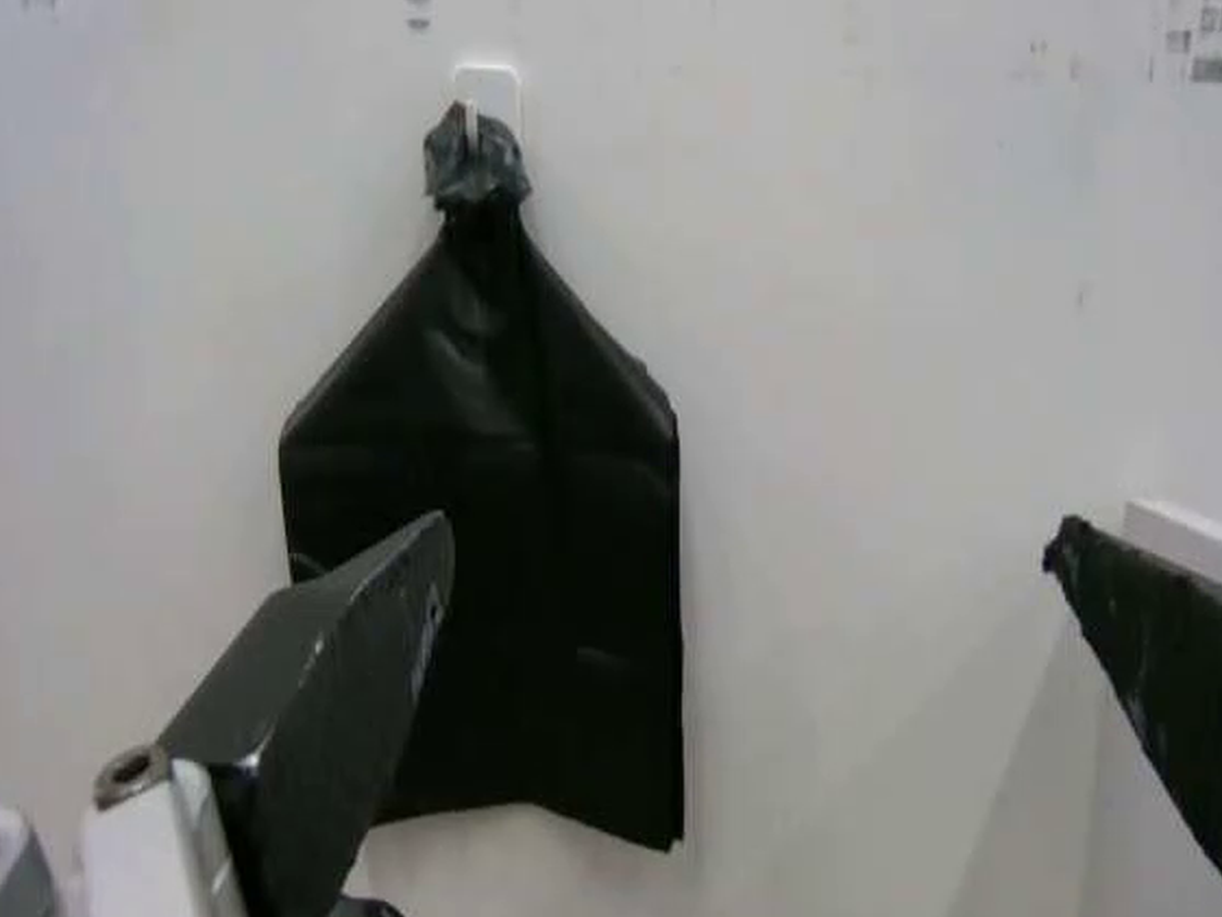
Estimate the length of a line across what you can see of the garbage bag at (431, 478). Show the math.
Real size ≈ 29.2 cm
Endpoints: (282, 480), (678, 475)
Size in the image = √((678 - 282)² + (480 - 475)²) = 396 px
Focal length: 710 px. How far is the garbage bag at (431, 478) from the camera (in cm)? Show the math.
Distance = focal length × real size / size in the image = 710 × 29.2 / 396 = 52.4 cm
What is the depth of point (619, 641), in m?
0.539
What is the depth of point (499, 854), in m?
0.625
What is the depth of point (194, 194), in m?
0.544
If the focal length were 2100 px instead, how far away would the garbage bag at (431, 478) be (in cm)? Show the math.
Distance = focal length × real size / size in the image = 2100 × 29.2 / 396 = 154.8 cm
